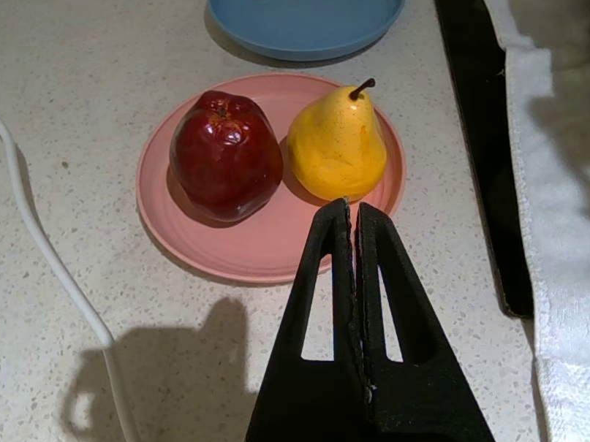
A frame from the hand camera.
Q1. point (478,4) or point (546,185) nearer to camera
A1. Point (546,185).

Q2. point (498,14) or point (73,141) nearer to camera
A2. Point (73,141).

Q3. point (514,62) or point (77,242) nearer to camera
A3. Point (77,242).

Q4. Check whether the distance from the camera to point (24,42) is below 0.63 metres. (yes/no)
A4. Yes.

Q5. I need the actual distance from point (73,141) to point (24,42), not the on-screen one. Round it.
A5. 0.16 metres.

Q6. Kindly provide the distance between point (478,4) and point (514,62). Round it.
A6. 0.11 metres.

